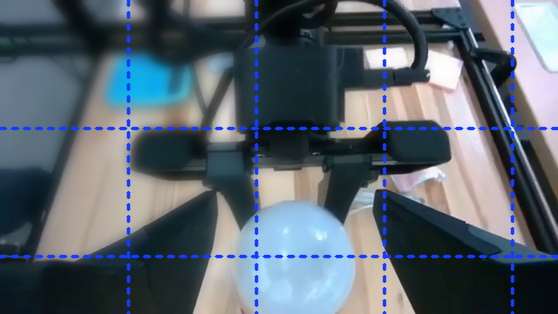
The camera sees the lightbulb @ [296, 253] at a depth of 5.0 inches.
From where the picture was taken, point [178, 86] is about 20.4 inches away.
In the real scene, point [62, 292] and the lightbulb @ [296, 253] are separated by 3.9 inches, point to point.
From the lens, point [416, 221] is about 3.2 inches away.
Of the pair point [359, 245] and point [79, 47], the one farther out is point [79, 47].
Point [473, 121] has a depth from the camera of 19.5 inches.
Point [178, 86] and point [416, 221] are 20.2 inches apart.
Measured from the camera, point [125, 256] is 2.4 inches away.
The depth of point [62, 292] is 1.5 inches.
